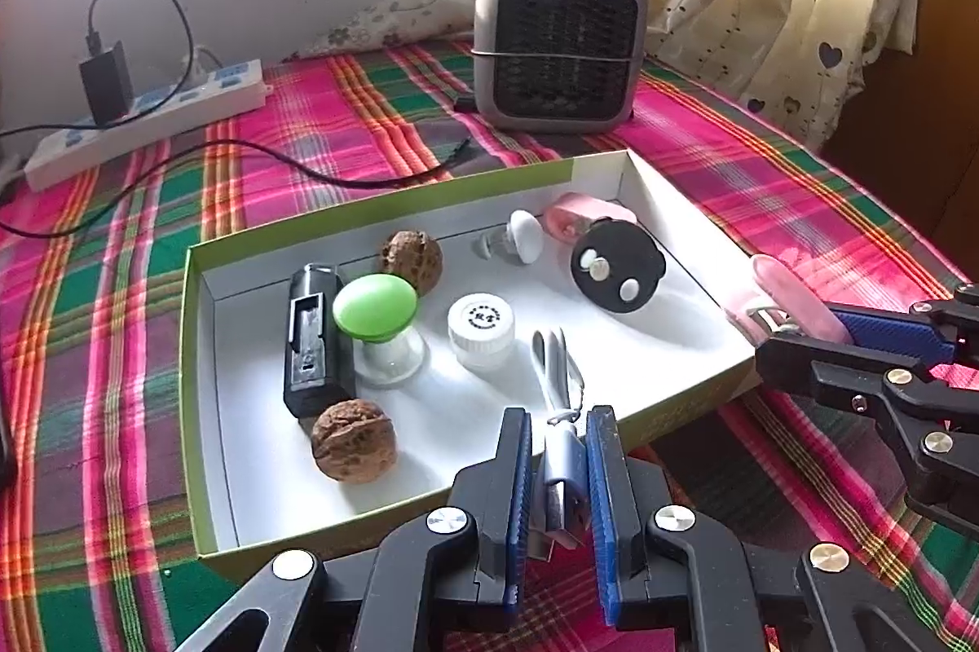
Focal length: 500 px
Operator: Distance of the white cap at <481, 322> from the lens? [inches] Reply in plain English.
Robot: The estimated depth of the white cap at <481, 322> from the camera is 7.7 in.
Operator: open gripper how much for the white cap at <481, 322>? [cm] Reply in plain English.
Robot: For the white cap at <481, 322>, the width is 2.6 cm.
